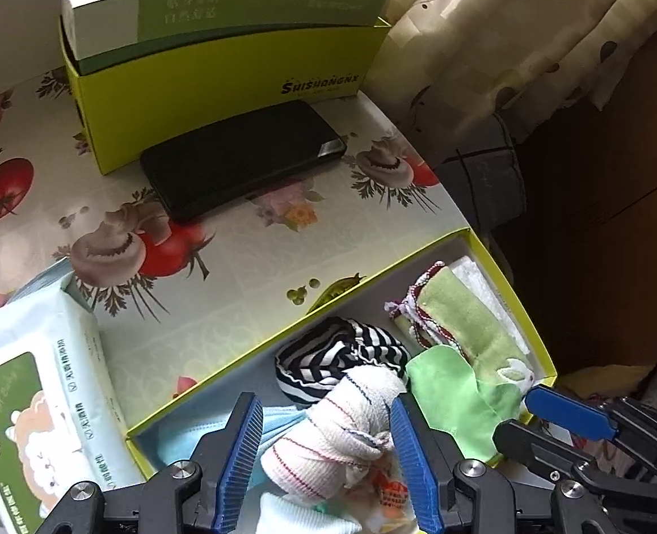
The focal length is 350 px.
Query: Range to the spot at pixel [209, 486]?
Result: Somewhere near 0.066 m.
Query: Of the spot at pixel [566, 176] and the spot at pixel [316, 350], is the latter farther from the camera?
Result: no
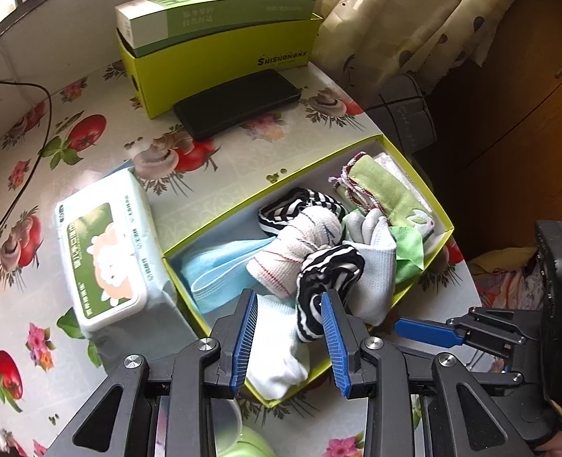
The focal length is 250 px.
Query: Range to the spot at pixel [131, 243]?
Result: Somewhere near 0.155 m.
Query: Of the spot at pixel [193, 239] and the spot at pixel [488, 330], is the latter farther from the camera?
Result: no
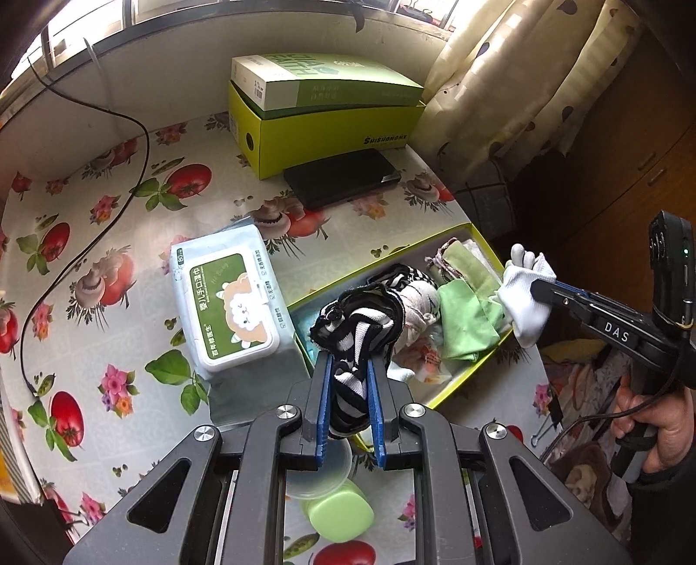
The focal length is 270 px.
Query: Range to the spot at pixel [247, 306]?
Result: Somewhere near 0.195 m.
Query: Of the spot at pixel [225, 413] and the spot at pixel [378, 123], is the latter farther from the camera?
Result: yes
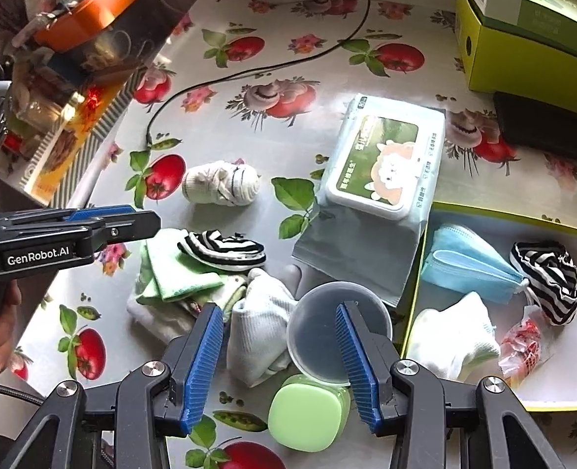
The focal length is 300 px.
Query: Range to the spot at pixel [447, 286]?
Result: Somewhere near 0.214 m.
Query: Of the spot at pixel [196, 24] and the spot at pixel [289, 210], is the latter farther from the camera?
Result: no
